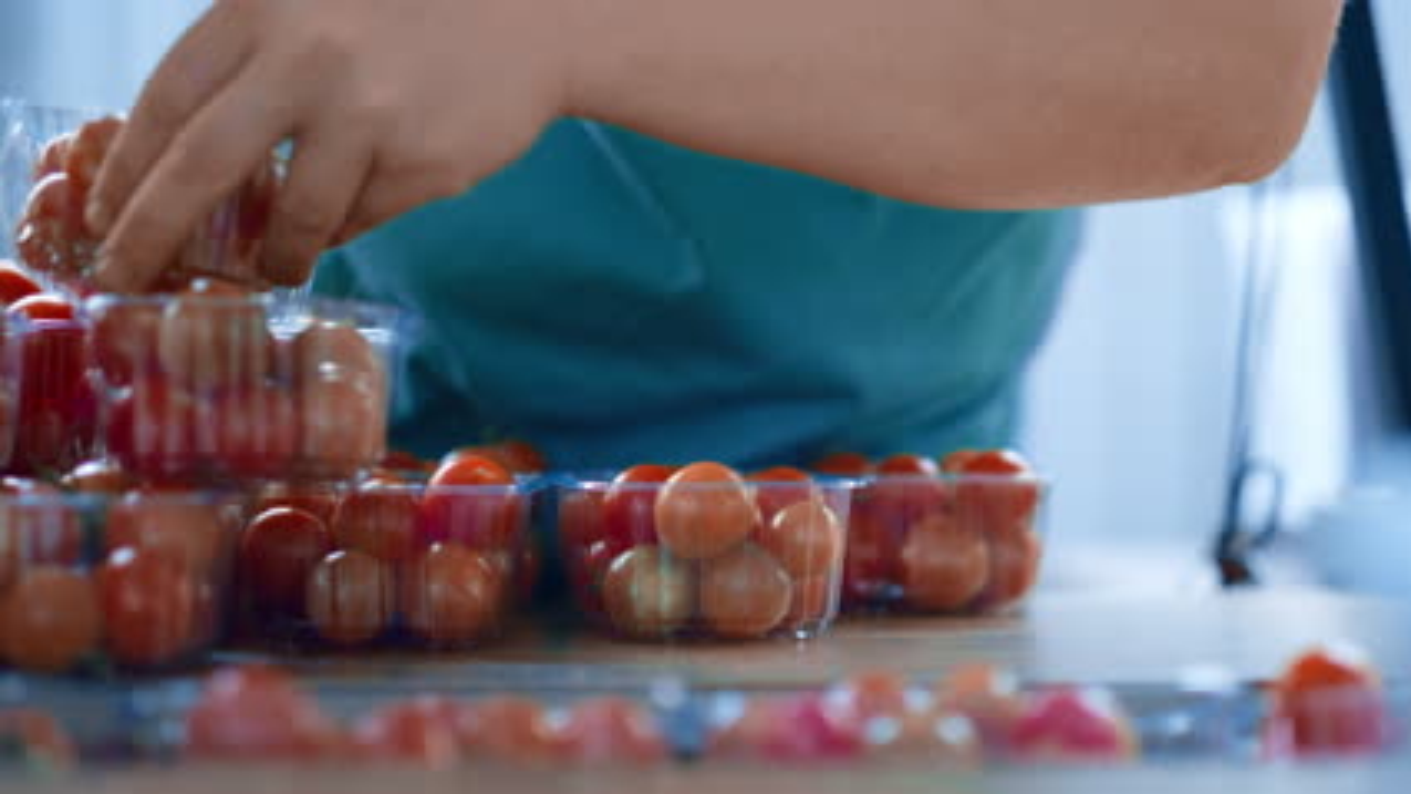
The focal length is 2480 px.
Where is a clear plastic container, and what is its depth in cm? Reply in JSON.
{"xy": [244, 387], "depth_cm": 85.2}
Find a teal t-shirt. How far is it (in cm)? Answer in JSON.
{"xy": [702, 307], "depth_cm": 128.1}
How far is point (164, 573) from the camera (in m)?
0.831
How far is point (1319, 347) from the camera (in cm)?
167.3
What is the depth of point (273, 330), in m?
0.867
